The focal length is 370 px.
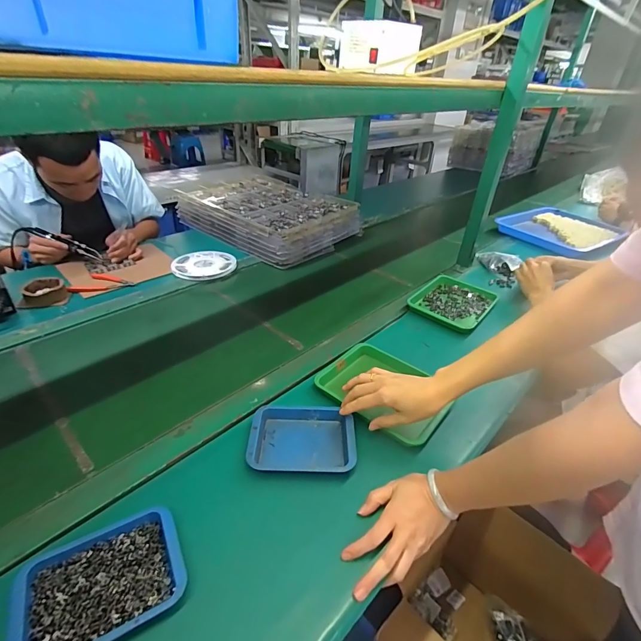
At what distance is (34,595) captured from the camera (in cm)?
37.9

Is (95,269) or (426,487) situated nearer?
(426,487)

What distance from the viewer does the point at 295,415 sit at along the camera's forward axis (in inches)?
23.94

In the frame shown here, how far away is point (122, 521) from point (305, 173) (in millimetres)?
2422

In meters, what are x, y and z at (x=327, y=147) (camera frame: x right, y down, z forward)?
(0.047, -1.189, 2.526)

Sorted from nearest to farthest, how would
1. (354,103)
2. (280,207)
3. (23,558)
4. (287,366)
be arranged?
(23,558) < (354,103) < (287,366) < (280,207)

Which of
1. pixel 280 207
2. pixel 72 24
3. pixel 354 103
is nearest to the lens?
pixel 72 24

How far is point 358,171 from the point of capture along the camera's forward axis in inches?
49.66

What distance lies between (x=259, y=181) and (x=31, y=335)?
3.355 ft

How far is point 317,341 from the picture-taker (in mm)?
787

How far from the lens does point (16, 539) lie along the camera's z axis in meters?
0.430

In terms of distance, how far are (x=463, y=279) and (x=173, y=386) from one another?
81.3cm

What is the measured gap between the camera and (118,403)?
0.622 m

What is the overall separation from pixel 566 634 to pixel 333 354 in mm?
946

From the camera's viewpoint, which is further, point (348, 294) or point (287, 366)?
point (348, 294)

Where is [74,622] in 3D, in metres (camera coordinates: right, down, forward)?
(-0.244, 0.300, 0.363)

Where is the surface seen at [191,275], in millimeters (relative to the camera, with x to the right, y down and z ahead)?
(-356, -124, 1007)

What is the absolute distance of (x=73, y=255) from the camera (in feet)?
3.429

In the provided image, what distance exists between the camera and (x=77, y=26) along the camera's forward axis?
328 millimetres

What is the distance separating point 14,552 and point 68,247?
0.827 meters

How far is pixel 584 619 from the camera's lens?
89.8 cm

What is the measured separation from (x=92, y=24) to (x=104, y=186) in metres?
0.916

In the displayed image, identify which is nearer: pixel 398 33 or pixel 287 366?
pixel 287 366
